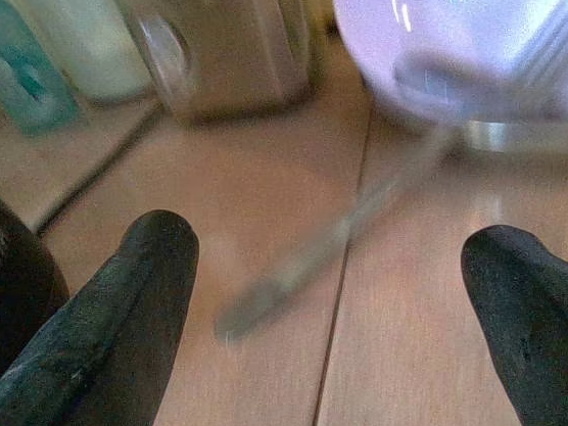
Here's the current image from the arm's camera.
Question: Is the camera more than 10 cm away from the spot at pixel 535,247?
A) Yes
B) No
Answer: B) No

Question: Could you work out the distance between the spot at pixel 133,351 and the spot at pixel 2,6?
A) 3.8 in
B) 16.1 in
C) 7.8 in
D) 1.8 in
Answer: B) 16.1 in

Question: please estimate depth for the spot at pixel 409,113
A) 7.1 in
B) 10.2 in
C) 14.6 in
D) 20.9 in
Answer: A) 7.1 in

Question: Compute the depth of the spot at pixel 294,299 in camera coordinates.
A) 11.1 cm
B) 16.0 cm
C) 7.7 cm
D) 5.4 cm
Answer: B) 16.0 cm

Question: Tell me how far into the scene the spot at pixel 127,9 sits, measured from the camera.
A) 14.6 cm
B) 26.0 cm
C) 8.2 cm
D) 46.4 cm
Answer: B) 26.0 cm

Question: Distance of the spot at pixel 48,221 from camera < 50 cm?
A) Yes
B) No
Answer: A) Yes

